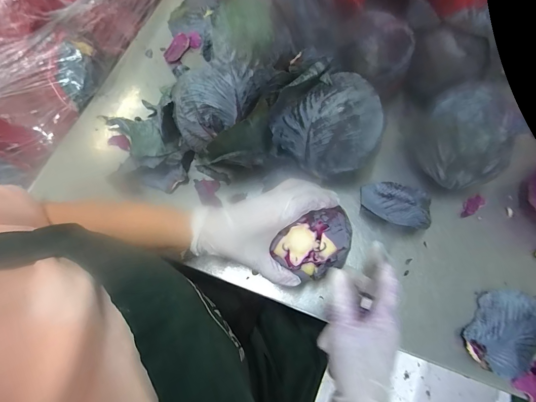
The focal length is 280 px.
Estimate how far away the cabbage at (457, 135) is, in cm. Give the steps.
Endpoints: (463, 83), (463, 189)
Actual size ≈ 15.1 cm
Size in the image = 189 − 83 = 106 px
Distance = focal length × actual size ÷ size in the image = 280 × 15.1 ÷ 106 = 39.9 cm
